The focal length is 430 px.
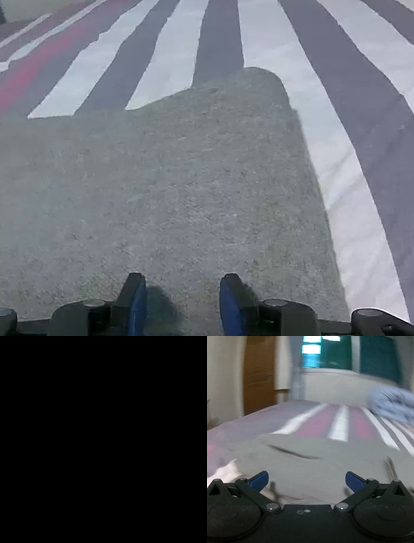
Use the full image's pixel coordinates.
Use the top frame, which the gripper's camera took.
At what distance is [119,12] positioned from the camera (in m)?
0.751

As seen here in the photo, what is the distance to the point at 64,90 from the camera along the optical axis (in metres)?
0.414

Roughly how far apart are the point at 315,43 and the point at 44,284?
314 mm

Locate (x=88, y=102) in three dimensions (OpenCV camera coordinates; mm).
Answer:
(-104, -58, 364)

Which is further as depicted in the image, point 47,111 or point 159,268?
point 47,111

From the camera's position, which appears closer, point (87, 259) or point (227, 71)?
point (87, 259)

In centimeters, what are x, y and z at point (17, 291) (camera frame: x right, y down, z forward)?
(-7.1, 4.6, 14.5)

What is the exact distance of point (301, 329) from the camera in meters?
0.082

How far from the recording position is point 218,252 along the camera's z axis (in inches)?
5.64

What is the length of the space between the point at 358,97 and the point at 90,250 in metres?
0.193

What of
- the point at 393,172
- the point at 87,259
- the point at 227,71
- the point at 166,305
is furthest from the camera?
the point at 227,71

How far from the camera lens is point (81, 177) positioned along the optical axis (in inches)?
7.90

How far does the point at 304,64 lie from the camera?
1.080 feet

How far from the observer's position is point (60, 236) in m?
0.167

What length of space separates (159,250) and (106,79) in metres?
0.298

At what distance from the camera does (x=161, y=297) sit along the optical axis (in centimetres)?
13.4

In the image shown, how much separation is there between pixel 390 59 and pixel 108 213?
255mm

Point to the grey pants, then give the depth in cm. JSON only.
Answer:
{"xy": [69, 200], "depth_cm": 18.8}
